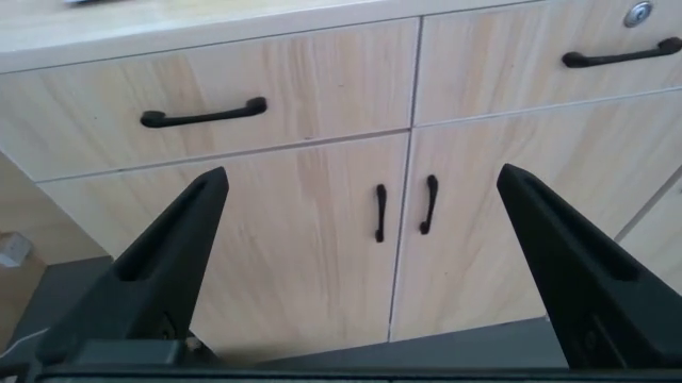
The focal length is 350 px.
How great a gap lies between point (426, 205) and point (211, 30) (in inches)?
16.05

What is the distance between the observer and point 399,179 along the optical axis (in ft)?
1.664

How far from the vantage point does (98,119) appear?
0.353m

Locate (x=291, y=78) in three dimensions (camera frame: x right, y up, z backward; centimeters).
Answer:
(-4.7, 11.7, -34.8)

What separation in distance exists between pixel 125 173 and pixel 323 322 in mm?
687

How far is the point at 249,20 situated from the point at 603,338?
32.3 centimetres

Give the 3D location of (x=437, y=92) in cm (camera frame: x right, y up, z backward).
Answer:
(11.2, 11.6, -39.1)

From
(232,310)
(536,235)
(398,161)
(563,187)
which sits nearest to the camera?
(536,235)

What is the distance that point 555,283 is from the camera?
0.303ft

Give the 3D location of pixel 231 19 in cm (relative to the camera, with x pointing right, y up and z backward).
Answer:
(-9.4, 15.6, -30.7)

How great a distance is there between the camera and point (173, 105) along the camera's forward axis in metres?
0.353

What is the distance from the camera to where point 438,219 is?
24.31 inches

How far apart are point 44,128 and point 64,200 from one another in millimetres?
127

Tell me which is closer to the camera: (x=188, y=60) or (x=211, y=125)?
(x=188, y=60)

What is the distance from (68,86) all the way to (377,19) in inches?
11.46

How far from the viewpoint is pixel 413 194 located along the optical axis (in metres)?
0.542

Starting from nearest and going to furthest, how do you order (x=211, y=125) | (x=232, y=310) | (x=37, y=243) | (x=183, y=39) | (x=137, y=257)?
1. (x=137, y=257)
2. (x=183, y=39)
3. (x=211, y=125)
4. (x=232, y=310)
5. (x=37, y=243)

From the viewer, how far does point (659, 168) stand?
0.609 m

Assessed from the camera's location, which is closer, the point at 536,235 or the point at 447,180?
the point at 536,235

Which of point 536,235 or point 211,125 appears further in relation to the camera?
point 211,125

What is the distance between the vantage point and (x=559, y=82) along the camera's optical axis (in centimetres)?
41.6

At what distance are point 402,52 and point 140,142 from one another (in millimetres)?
297

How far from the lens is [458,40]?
34.5 centimetres
